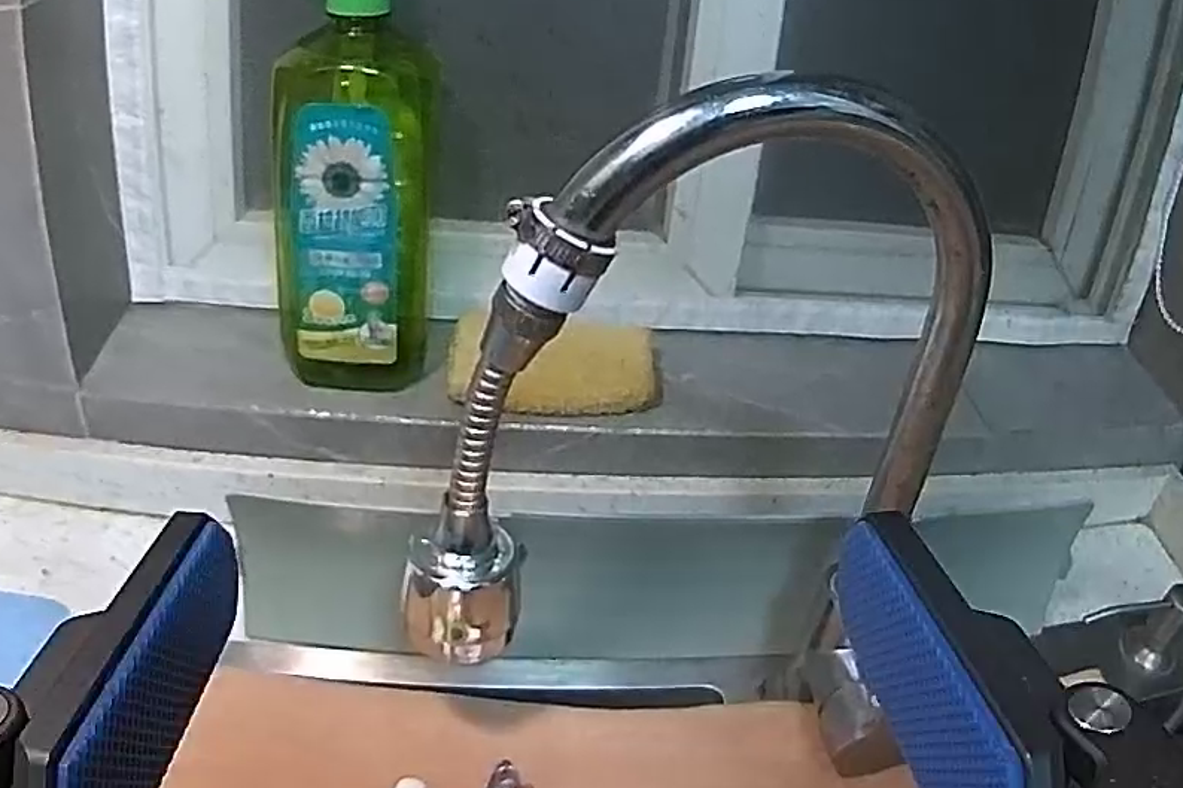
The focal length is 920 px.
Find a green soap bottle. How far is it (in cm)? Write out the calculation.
Pixel: (352, 90)
Endpoints: (273, 137), (432, 145)
Apparent span = √((432 - 273)² + (145 - 137)²) = 159 px
True span ≈ 8.6 cm
Depth = focal length · true span / apparent span = 920 · 8.6 / 159 = 49.8 cm
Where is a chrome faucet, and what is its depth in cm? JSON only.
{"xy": [461, 601], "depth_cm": 34.2}
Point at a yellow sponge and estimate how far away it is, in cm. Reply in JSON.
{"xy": [593, 371], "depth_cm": 55.8}
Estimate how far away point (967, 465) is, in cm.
56.6
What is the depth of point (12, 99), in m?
0.427
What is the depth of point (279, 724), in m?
0.395
